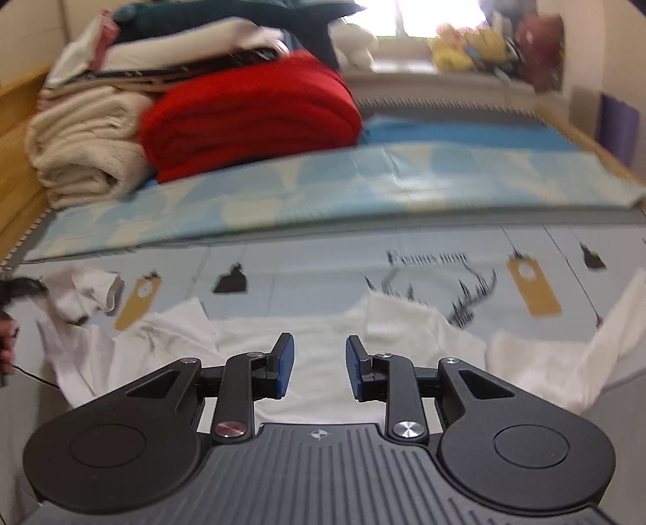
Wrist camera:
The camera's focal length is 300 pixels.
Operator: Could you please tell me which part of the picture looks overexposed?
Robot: The window at the top.
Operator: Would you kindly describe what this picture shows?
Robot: A black two-jawed gripper faces a white garment spread on a bed with a printed sheet, with folded blankets stacked behind it and a bright window at the back.
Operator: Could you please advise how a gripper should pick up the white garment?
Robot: Pinch a raised fold or edge of the fabric gently and lift it slowly, without catching the sheet underneath.
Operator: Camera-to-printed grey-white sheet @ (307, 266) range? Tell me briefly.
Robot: Roughly 17.5 inches from the viewpoint.
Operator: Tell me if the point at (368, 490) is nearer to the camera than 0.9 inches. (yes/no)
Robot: no
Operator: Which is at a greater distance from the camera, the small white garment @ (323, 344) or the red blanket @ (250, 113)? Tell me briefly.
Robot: The red blanket is more distant.
